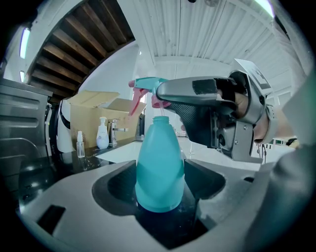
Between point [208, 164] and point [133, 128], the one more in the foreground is point [208, 164].
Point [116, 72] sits 1136 mm from the camera.
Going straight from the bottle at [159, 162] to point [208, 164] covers 50 mm.
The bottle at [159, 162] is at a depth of 73 mm.
